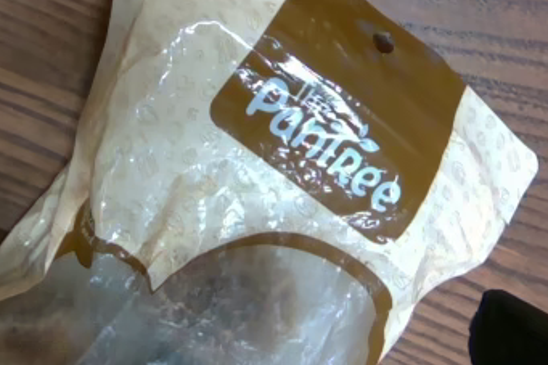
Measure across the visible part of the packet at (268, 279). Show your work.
Actual size ≈ 12.0 cm
Endpoints: (77, 136), (376, 360)
Apparent size = sqrt((376 - 77)^2 + (360 - 136)^2) = 374 px
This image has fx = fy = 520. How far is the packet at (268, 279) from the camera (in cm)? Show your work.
Distance from the camera = focal length * actual size / apparent size = 520 * 12.0 / 374 = 16.7 cm
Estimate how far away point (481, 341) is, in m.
0.094
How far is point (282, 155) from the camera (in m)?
0.151
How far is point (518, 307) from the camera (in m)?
0.084
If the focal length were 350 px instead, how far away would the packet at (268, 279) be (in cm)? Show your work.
Distance from the camera = focal length * actual size / apparent size = 350 * 12.0 / 374 = 11.2 cm
